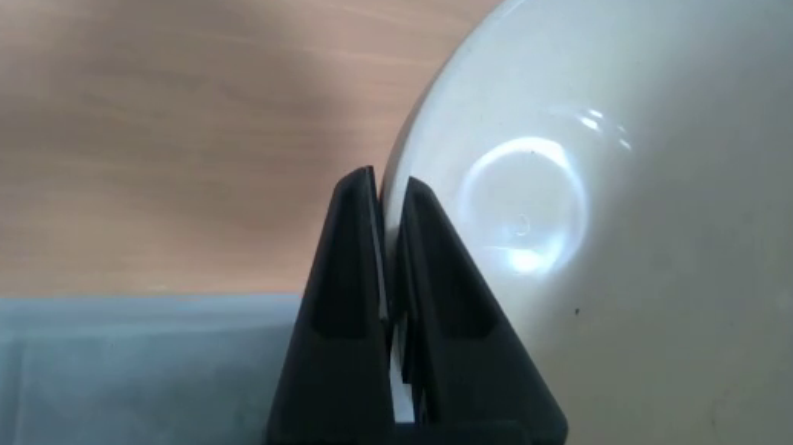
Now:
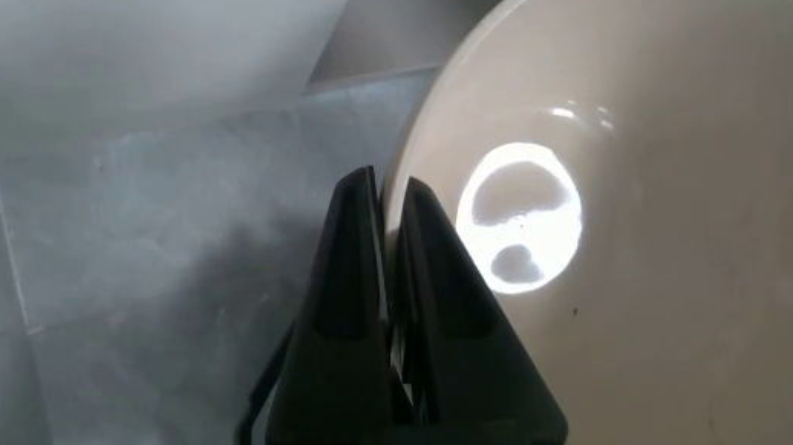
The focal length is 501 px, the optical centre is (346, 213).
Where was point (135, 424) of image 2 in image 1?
out of view
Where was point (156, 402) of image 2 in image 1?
out of view
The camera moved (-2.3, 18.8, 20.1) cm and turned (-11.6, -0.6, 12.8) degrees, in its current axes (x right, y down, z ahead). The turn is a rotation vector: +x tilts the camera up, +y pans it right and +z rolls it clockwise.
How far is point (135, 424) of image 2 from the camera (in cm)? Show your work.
In image 1: out of view, so can't triangulate
Depth by eye ≈ 71.4 cm
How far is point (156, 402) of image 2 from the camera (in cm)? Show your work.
In image 1: out of view, so can't triangulate
Depth by eye ≈ 72.5 cm
